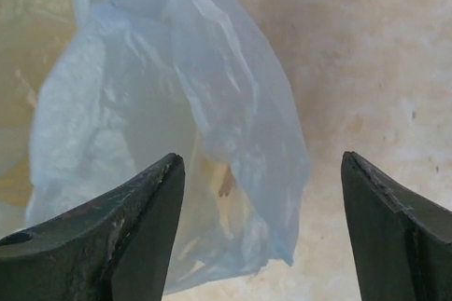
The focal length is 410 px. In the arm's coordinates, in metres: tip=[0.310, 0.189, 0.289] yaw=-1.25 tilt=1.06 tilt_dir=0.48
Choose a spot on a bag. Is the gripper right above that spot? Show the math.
Bag: at (241, 120)
Where the gripper would land: (297, 164)
Offset right in the picture ≈ -0.021 m
Offset up in the picture ≈ 0.020 m
Picture right, in the arm's axes = (cos(yaw), sin(yaw)) = (cos(-1.25), sin(-1.25)) = (0.315, -0.949)
Picture up, in the arm's axes = (-sin(yaw), cos(yaw)) = (0.949, 0.315)
Move = offset right · picture right + offset up · picture up = -0.021 · (0.315, -0.949) + 0.020 · (0.949, 0.315) = (0.012, 0.026) m
New position = tip + move = (0.310, 0.189) + (0.012, 0.026) = (0.322, 0.215) m
Length of the move = √(0.012² + 0.026²) = 0.029 m
Lined up (within 0.02 m)? 0.029 ≥ 0.02, so no
